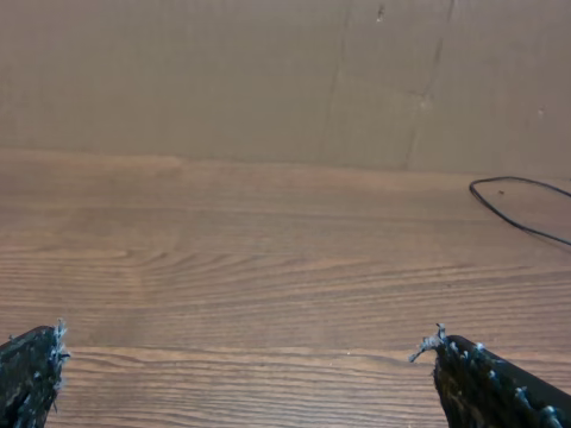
Relative to the camera, the point at (308,50) sits at a depth of 558 mm.
The point at (471,337) is at a depth of 345 mm.
Seen from the camera, the point at (271,382) lies at a depth of 278 mm.
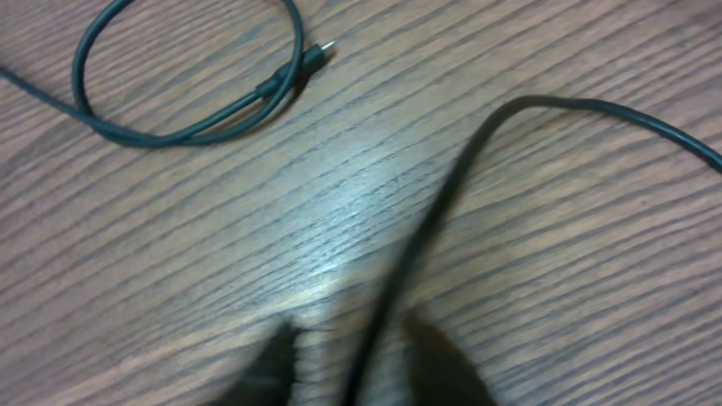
Relative to the camera, the point at (232,342) sits at a depth of 160 mm.
The point at (87,362) is at a depth of 164 mm.
Seen from the camera, the point at (360,317) lies at a depth of 158 mm.
